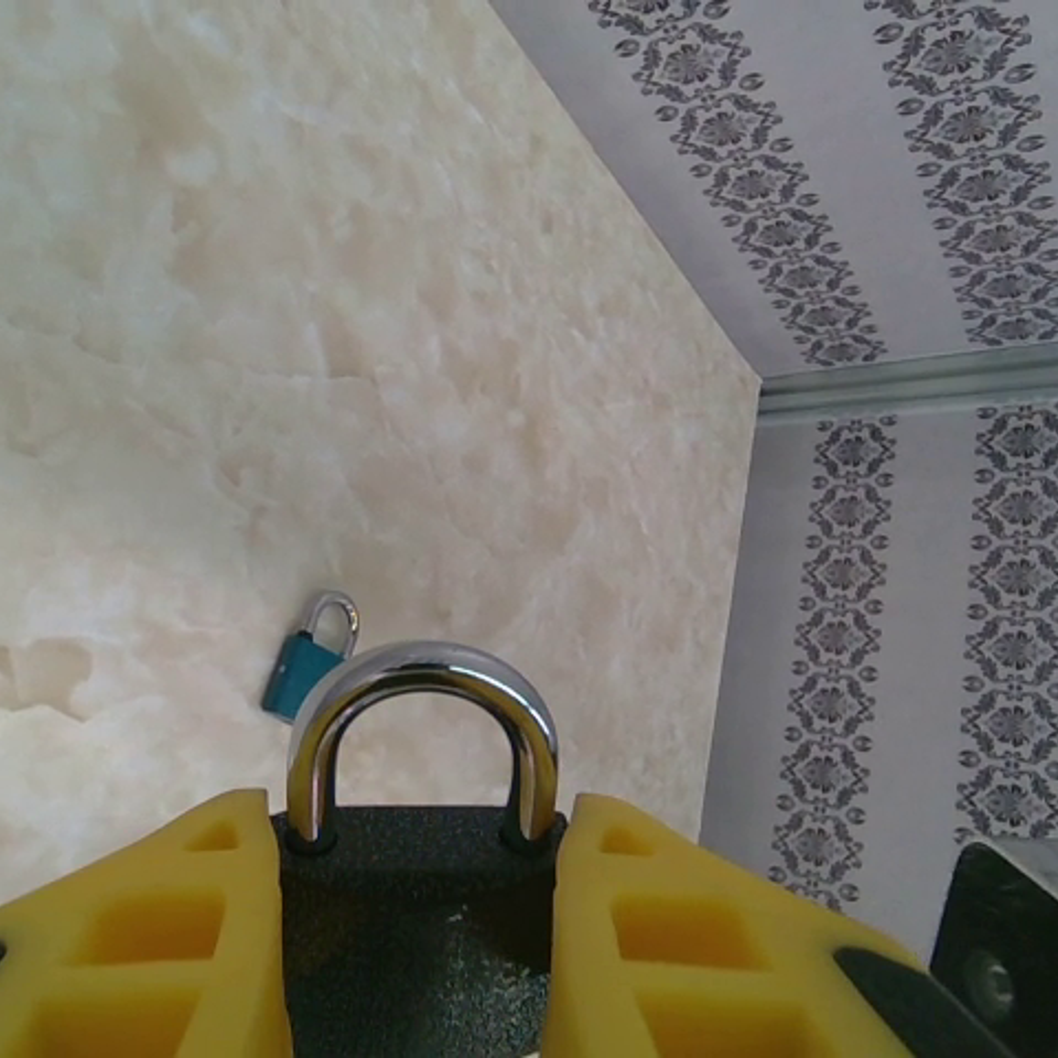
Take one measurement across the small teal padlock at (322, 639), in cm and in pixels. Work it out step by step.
Actual size ≈ 6.3 cm
Endpoints: (278, 715), (347, 597)
Size in the image = √((347 - 278)² + (715 - 597)²) = 137 px
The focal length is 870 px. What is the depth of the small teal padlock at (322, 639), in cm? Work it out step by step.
Distance from the camera = focal length · actual size / size in the image = 870 · 6.3 / 137 = 40.0 cm
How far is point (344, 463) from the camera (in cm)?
40.7
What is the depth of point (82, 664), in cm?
30.9
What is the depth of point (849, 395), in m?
0.81
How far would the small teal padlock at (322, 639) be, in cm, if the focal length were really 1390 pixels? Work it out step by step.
Distance from the camera = focal length · actual size / size in the image = 1390 · 6.3 / 137 = 63.9 cm
